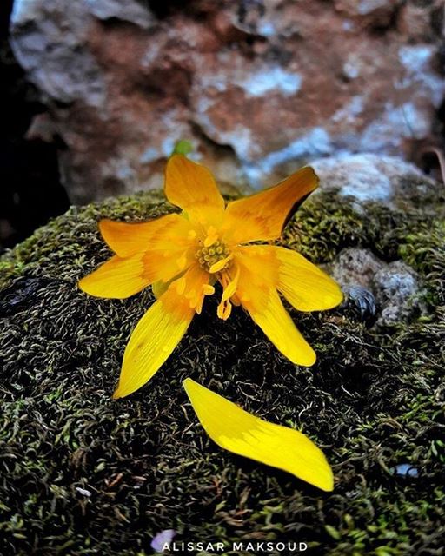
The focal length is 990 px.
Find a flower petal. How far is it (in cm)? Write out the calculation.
Position in the image: (259, 437)
Edge pixels: (182, 383), (332, 479)
Size in the image = sqrt((332 - 182)^2 + (479 - 383)^2) = 178 px
Physical size ≈ 2.5 cm
Distance from the camera = focal length * physical size / size in the image = 990 * 2.5 / 178 = 13.9 cm
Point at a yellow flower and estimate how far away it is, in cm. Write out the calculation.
Position in the image: (207, 264)
Edge pixels: (84, 290), (298, 254)
Size in the image = sqrt((298 - 84)^2 + (290 - 254)^2) = 217 px
Physical size ≈ 3.3 cm
Distance from the camera = focal length * physical size / size in the image = 990 * 3.3 / 217 = 15.1 cm
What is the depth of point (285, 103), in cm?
22.7
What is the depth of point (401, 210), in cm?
18.4
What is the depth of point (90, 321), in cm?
15.9
